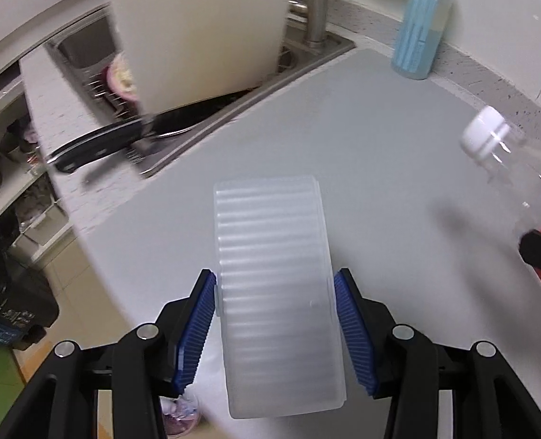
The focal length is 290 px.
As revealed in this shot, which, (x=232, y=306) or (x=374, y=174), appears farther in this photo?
(x=374, y=174)

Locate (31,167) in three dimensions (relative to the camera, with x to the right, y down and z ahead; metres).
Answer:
(-0.936, -0.187, 0.839)

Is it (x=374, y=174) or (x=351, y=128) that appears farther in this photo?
(x=351, y=128)

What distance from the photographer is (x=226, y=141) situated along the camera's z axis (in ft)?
1.004

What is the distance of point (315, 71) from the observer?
373 mm

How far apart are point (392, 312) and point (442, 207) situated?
12.5cm

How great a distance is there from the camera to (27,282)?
0.856 m

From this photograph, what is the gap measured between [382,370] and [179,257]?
0.206m

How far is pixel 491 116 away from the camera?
0.380 feet

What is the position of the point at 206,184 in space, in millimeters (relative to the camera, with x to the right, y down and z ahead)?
(-63, -34, 278)

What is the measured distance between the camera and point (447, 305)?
0.213 meters

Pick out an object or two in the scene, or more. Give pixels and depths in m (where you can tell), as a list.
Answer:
- black bin [3, 301]
- black-handled knife [98, 145]: 0.259 m
- sink [197, 106]: 0.336 m
- white cutting board [202, 7]: 0.232 m
- blue soap bottle [420, 25]: 0.292 m
- translucent ribbed plastic tray [278, 277]: 0.119 m

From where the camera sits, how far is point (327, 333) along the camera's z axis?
0.111 meters

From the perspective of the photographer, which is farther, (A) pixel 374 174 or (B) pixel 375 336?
(A) pixel 374 174

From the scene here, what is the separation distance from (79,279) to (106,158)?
3.548ft

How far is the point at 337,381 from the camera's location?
0.345 ft

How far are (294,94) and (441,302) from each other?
292mm

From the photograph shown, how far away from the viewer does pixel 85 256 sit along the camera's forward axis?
1140 mm
